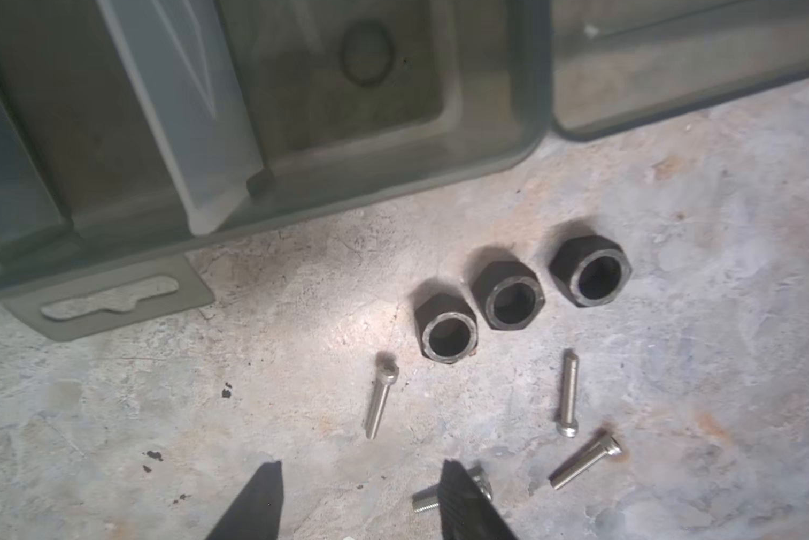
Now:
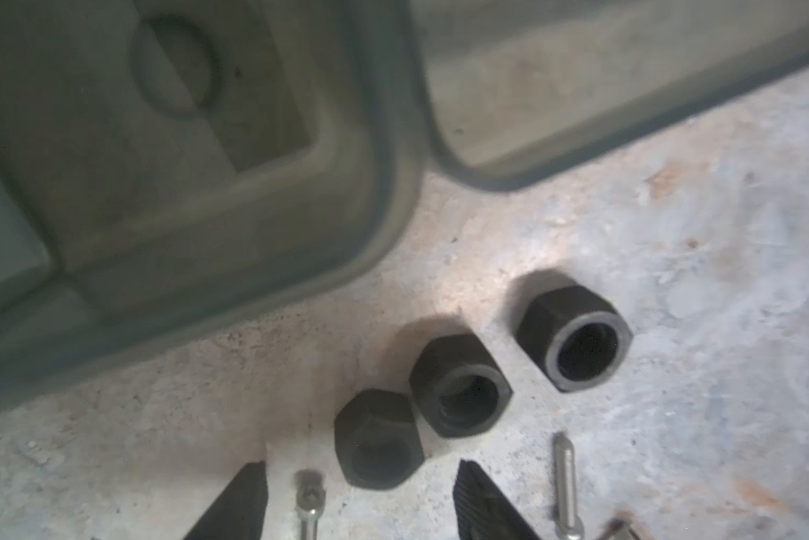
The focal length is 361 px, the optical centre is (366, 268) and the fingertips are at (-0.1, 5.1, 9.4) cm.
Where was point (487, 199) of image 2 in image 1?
[546, 164]
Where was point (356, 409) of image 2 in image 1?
[433, 303]
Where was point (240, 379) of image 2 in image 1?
[355, 273]
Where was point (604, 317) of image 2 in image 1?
[614, 253]
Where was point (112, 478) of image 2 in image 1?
[252, 337]
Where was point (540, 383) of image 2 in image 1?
[561, 306]
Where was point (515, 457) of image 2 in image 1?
[535, 364]
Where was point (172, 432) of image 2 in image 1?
[301, 307]
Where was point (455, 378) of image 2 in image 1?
[509, 284]
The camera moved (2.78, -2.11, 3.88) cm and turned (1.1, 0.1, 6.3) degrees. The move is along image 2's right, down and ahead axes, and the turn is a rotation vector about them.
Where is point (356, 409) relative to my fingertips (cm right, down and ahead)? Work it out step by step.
Match in image 1: (433, 303)
Lens distortion: small
Corrected for the turn = (433, 303) rotated by (-1.1, -0.1, -6.3) degrees = (436, 302)
Shift in y = 302 - 409 = -107 px
Pixels from centre = 302 - 268 = 34 px
Depth = (focal length · move down - pixels from centre · move ahead) / shift = (361 · (-2.11) - 34 · 3.88) / (-107) = (-761.71 - 131.92) / (-107) = -893.63 / (-107) = 8.4 cm
Right of the camera ≈ -0.2 cm
Down from the camera ≈ 3.0 cm
Offset = (right, down, depth) - fingertips = (-0.2, 3.0, 8.4) - (-0.1, 5.1, 9.4) = (-0.1, -2.1, -1.0) cm
Between the fingers? no
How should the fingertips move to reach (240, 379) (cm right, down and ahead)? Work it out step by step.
Match in image 1: (355, 273)
Lens distortion: small
Corrected for the turn = (355, 273) rotated by (-1.1, -0.1, -6.3) degrees = (355, 281)
Shift in x = 355 - 240 = 115 px
Pixels from centre = 355 - 366 = -11 px
Depth = (focal length · move right - pixels from centre · move ahead) / shift = (361 · 2.78 - (-11) · 3.88) / 115 = (1003.58 - (-42.68)) / 115 = 1046.26 / 115 = 9.1 cm
Right of the camera ≈ -3.2 cm
Down from the camera ≈ 2.6 cm
Offset = (right, down, depth) - fingertips = (-3.2, 2.6, 9.1) - (-0.1, 5.1, 9.4) = (-3.1, -2.5, -0.3) cm
Between the fingers? no
